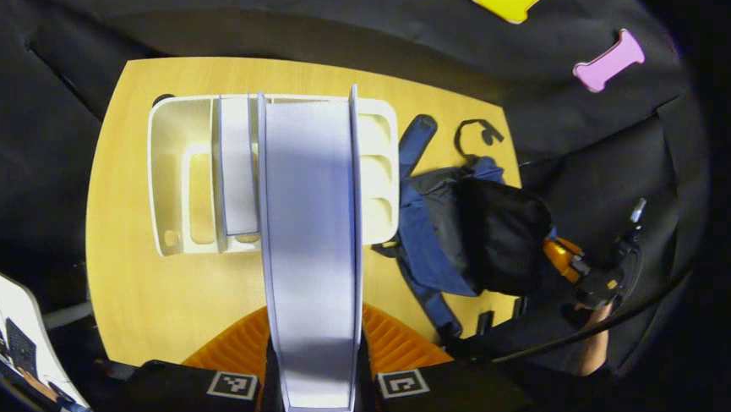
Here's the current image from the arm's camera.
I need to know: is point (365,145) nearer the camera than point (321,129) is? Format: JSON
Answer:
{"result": false}
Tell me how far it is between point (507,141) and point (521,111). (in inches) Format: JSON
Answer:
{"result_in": 6.0}
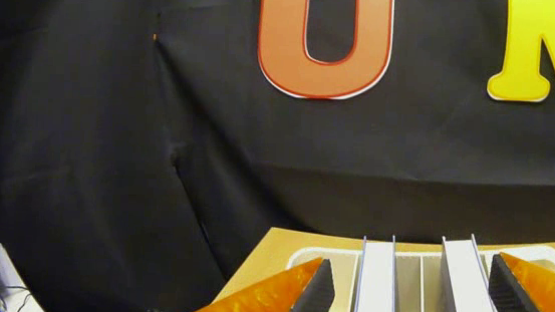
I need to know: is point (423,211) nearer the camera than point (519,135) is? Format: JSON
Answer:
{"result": false}
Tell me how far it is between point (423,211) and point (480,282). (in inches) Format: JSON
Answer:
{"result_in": 14.5}
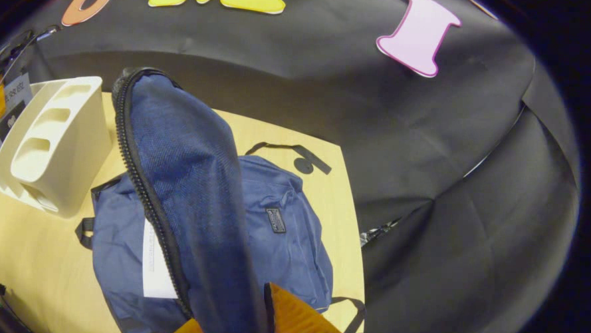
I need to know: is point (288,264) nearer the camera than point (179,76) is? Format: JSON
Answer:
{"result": true}
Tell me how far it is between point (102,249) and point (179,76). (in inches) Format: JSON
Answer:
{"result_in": 20.6}
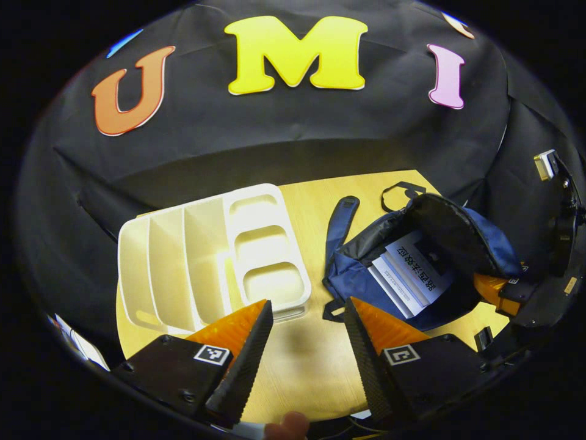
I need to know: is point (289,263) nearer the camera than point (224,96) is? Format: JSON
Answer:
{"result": true}
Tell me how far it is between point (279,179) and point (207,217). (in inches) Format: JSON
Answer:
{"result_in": 12.6}
